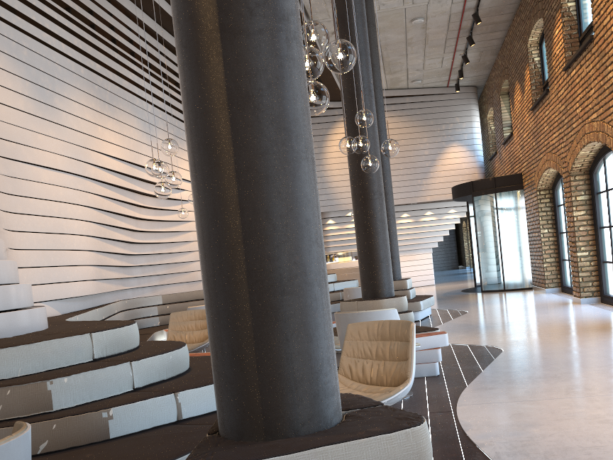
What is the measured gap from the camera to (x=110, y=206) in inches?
337

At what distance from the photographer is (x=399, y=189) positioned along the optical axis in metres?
19.5

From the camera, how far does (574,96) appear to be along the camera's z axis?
390 inches

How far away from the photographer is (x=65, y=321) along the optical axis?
210 inches

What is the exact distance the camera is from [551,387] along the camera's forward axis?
15.8 ft

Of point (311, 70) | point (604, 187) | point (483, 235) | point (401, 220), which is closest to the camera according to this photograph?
point (311, 70)

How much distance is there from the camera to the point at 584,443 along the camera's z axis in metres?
3.42

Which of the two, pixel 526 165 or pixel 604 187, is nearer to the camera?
pixel 604 187

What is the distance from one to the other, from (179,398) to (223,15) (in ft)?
7.65

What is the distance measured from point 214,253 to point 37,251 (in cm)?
541

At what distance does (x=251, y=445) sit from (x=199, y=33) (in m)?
1.13

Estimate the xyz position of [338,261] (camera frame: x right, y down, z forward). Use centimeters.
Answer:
(106, 104, 2049)

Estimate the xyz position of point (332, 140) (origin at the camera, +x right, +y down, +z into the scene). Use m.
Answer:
(0.80, -2.74, 19.53)

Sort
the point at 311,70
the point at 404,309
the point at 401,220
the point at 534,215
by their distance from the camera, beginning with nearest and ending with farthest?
the point at 311,70
the point at 404,309
the point at 534,215
the point at 401,220

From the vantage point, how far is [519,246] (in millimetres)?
14857

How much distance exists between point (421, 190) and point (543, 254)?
6.70 meters

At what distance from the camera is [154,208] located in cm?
1040

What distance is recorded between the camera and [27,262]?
6342mm

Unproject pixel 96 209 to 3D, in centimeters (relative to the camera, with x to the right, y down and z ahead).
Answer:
(-268, -25, 808)

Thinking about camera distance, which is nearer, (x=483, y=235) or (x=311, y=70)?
(x=311, y=70)

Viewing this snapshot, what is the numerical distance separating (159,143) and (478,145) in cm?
1237

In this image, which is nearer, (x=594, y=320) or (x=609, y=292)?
(x=594, y=320)

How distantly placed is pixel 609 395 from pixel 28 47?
6562 mm
